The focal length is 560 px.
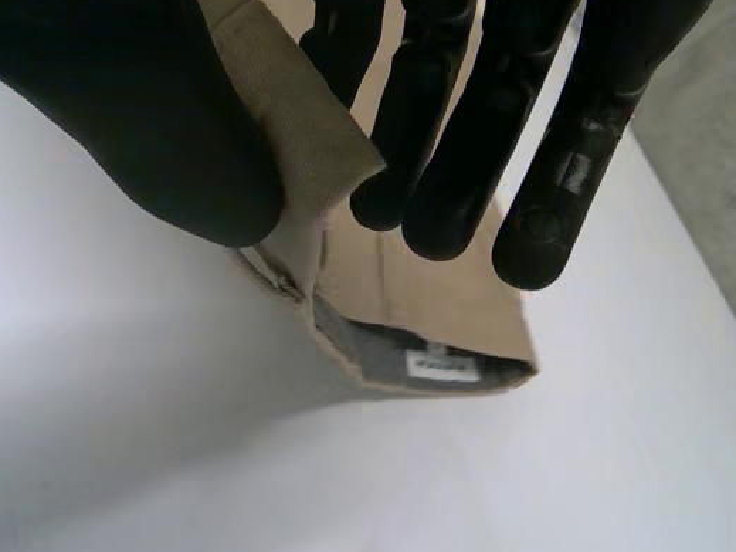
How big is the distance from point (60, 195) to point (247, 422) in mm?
148

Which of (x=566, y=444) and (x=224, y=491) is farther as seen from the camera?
(x=566, y=444)

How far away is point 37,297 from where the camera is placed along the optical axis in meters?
0.251

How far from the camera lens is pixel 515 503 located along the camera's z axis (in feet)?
1.182

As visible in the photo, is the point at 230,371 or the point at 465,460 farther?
the point at 465,460

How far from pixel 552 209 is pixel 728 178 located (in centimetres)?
71.9

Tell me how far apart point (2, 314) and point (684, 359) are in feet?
1.953

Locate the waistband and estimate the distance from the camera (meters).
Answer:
[321,149], 0.099 meters

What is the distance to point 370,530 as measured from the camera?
0.296m

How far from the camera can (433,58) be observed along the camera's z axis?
0.139m

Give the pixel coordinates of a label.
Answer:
[440, 363]

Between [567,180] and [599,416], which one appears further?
[599,416]

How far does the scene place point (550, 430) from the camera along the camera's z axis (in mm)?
407

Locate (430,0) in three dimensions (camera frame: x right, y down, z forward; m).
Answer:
(0.015, -0.064, 0.130)

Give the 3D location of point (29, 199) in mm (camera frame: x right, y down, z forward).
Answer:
(-165, -37, 267)

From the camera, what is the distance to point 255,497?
269 mm

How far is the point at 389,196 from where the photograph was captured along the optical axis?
149 mm

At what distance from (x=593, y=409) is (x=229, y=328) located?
0.995 feet

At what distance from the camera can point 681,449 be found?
49.9cm
